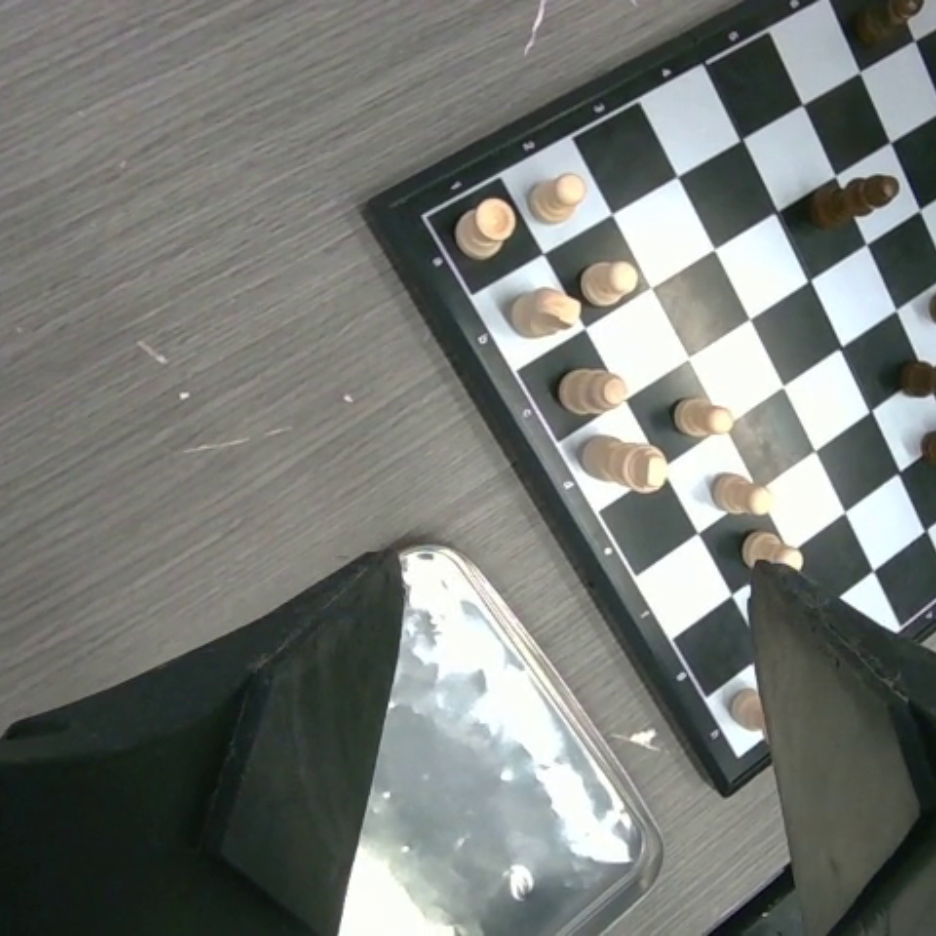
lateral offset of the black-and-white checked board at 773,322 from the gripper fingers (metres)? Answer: right 0.080 m
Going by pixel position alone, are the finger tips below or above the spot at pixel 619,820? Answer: above
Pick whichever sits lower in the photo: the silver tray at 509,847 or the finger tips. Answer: the silver tray at 509,847
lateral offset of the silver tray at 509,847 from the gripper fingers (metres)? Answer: left 0.029 m
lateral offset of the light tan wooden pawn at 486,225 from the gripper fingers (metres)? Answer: left 0.029 m
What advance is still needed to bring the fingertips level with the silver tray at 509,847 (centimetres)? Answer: about 2.2 cm
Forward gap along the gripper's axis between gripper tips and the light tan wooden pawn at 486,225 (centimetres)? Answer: about 15.9 cm
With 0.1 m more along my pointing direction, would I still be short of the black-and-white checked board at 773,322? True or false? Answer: true
